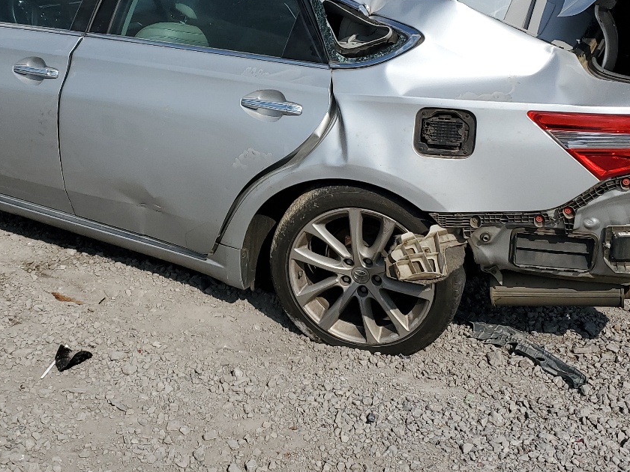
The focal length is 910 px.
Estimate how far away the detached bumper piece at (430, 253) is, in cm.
325.2
